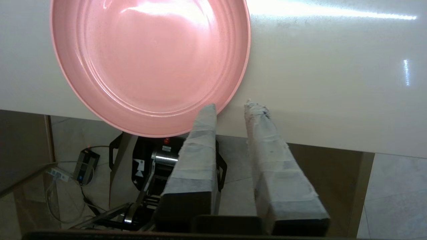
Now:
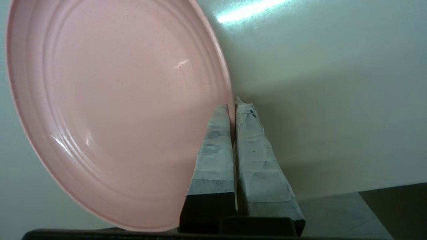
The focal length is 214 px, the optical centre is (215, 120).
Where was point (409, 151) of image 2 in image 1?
[311, 124]
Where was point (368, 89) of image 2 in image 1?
[302, 74]
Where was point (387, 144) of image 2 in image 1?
[301, 115]
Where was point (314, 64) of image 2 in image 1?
[277, 45]
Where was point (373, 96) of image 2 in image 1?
[304, 80]
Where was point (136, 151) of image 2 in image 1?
[128, 61]
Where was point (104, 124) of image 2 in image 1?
[109, 29]
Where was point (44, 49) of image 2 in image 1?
out of view
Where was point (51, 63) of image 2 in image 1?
out of view
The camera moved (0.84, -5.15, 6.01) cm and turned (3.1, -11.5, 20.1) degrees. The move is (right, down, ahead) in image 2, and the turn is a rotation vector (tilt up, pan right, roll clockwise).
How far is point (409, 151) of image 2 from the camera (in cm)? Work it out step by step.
Same point in image 1: (311, 124)
Lens distortion: small
With the camera's turn undone = (311, 124) rotated by (-3.1, 11.5, -20.1) degrees = (364, 91)
Disparity in y = 91 - 151 = -60 px
Pixels from centre = 91 - 120 = -29 px
Depth = (focal length * move down - pixels from centre * move ahead) / disparity = (214 * (-5.15) - (-29) * 6.01) / (-60) = (-1102.1 - (-174.29)) / (-60) = -927.81 / (-60) = 15.5 cm
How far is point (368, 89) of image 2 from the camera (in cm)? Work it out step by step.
Same point in image 1: (302, 74)
Lens distortion: small
With the camera's turn undone = (302, 74) rotated by (-3.1, 11.5, -20.1) degrees = (332, 45)
Disparity in y = 45 - 89 = -44 px
Pixels from centre = 45 - 120 = -75 px
Depth = (focal length * move down - pixels from centre * move ahead) / disparity = (214 * (-5.15) - (-75) * 6.01) / (-44) = (-1102.1 - (-450.75)) / (-44) = -651.35 / (-44) = 14.8 cm
